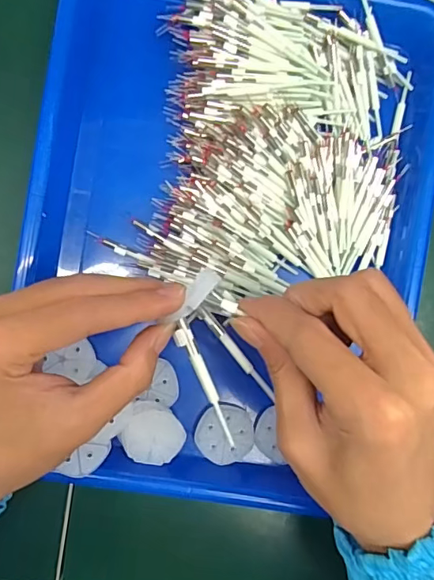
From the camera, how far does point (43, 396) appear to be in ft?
0.693

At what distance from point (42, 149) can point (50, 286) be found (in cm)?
11.1

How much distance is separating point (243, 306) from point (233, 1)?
18.2 cm

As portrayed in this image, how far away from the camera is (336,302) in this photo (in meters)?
0.211

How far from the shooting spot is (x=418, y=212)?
0.323m

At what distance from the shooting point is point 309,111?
313 mm

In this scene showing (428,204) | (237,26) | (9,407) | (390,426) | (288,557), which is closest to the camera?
(390,426)

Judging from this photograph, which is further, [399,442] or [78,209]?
[78,209]

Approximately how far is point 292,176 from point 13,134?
18.9 centimetres

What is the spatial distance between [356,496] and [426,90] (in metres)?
0.264

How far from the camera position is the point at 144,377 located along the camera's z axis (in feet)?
0.740

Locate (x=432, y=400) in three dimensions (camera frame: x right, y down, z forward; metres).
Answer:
(0.084, 0.043, 0.197)

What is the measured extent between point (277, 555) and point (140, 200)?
0.931 ft

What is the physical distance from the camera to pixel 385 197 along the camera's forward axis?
0.325 meters

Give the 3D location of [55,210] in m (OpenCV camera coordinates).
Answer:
(-0.101, -0.049, 0.304)

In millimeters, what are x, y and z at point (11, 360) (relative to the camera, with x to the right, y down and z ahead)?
(-84, 29, 197)

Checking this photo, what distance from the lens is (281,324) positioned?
213 mm

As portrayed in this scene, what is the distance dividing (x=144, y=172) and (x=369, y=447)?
217 mm

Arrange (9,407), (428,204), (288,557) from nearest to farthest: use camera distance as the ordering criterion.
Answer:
(9,407)
(428,204)
(288,557)

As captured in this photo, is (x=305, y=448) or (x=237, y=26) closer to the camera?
(x=305, y=448)

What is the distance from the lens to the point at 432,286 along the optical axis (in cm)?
38.5

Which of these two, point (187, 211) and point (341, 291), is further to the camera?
point (187, 211)

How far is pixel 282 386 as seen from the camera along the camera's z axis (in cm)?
22.5
